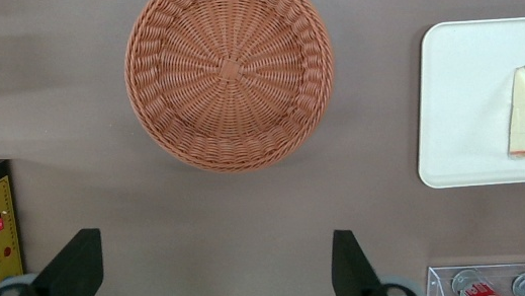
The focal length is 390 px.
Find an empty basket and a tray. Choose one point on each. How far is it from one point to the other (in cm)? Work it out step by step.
Empty basket: pixel (229, 67), depth ≈ 59.2 cm
Tray: pixel (464, 104), depth ≈ 61.9 cm
Gap across the image ≈ 37.6 cm
Depth gap = 61.9 - 59.2 = 2.7 cm
Distance = √(gap across the image² + depth gap²) = √(37.6² + 2.7²) = 37.7 cm
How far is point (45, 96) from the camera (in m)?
0.610
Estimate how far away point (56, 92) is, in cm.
60.9
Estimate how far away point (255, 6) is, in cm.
57.3
